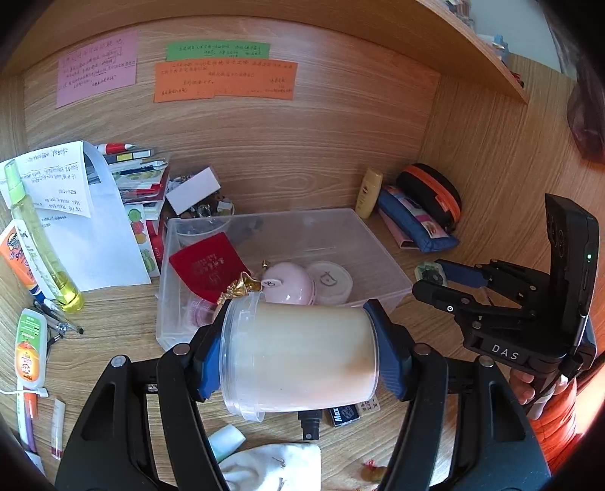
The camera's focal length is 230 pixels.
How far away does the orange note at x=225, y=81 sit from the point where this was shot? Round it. About 25 cm
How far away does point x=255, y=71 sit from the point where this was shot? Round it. About 26 cm
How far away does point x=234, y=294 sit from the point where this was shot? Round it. About 22 cm
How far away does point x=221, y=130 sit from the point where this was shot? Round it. About 30 cm
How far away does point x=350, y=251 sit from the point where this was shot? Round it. About 35 cm
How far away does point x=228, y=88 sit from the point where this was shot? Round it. About 26 cm
